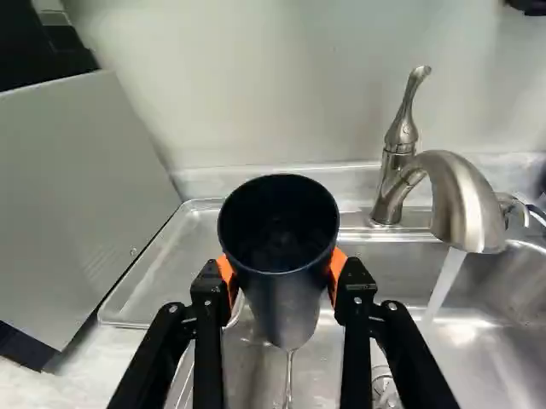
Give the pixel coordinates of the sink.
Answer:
(342, 346)

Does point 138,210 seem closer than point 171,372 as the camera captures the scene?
No

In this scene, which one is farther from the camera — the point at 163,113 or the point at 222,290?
the point at 163,113

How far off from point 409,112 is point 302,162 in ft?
0.766

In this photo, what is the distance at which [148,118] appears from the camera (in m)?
0.469

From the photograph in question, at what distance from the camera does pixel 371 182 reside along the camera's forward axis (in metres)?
0.461

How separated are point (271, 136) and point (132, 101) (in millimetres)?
318

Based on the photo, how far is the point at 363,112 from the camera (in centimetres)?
40.2

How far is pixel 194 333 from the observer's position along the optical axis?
0.373 ft

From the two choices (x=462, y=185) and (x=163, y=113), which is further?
(x=163, y=113)

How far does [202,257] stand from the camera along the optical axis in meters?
0.422

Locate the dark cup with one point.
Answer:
[286, 298]

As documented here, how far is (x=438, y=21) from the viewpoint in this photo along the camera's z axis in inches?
12.05

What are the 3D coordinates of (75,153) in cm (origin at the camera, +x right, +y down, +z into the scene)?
(-30.0, -8.6, 29.2)

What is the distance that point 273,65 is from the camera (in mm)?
373

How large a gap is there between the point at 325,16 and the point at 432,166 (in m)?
0.307

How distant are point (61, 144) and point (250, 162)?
0.324 metres

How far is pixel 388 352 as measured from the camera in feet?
0.360

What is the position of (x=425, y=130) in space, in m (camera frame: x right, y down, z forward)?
(0.290, -0.164, 0.407)
